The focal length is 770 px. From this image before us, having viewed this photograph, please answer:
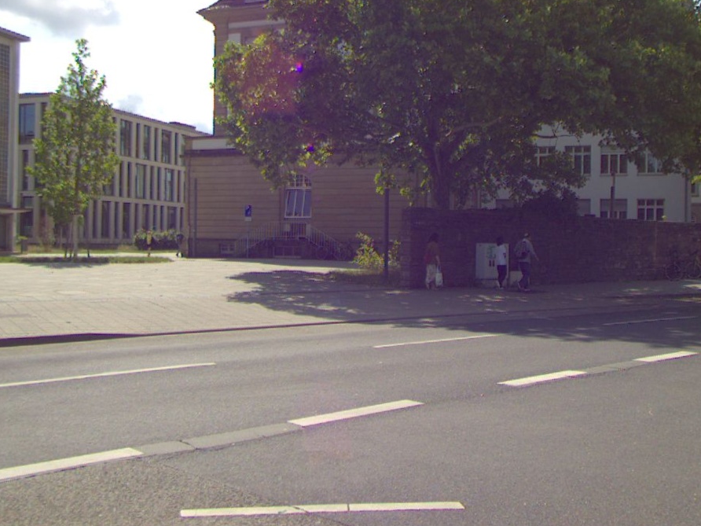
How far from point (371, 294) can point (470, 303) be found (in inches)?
101

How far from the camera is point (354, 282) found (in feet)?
73.7

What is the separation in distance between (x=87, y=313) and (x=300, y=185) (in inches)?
1190

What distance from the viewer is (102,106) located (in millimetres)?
33887

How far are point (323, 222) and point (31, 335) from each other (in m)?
31.3

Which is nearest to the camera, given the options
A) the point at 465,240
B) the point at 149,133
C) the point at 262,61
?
the point at 262,61

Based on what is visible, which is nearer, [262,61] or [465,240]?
[262,61]

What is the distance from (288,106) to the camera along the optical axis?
2478 centimetres

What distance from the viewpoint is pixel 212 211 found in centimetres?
4511

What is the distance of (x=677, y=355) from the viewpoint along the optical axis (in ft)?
33.5

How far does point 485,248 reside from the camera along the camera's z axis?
2447cm

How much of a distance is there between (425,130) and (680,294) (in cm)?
1042

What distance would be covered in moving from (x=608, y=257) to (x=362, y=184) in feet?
51.9

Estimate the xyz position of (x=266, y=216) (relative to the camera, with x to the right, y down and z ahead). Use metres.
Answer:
(-4.81, -2.55, 43.74)

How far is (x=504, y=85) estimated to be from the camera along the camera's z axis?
2071 cm

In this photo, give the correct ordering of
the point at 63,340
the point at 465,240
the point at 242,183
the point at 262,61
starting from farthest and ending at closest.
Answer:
the point at 242,183
the point at 465,240
the point at 262,61
the point at 63,340

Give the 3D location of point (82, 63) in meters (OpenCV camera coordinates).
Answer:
(-11.90, -8.52, 33.59)

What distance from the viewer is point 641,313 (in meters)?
16.1

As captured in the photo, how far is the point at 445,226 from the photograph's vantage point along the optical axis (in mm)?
23995

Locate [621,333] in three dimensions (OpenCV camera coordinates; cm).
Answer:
(434, 109, 1266)

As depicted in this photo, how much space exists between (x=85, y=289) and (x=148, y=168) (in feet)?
207

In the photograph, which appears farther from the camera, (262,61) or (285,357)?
(262,61)

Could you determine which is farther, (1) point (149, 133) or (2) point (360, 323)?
(1) point (149, 133)
